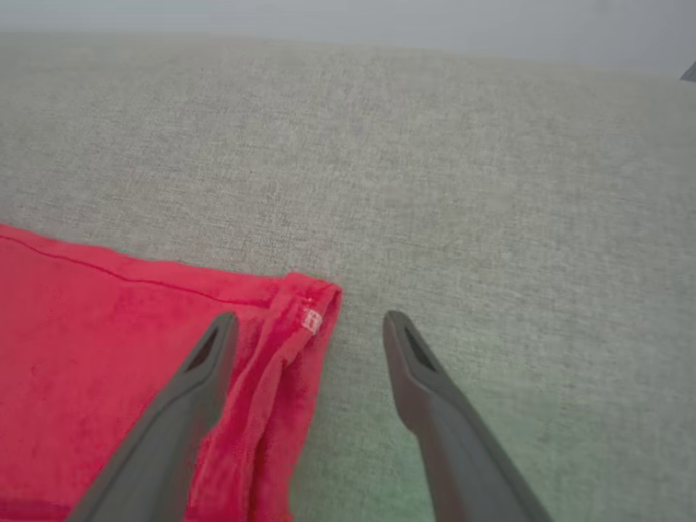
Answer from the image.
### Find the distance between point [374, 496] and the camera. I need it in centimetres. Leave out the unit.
11.7

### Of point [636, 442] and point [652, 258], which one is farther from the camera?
point [652, 258]

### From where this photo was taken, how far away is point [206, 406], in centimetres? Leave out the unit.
7.5

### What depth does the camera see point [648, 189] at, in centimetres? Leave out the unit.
17.8

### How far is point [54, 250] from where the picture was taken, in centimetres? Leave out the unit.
14.0

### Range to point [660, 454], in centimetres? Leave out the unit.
12.9

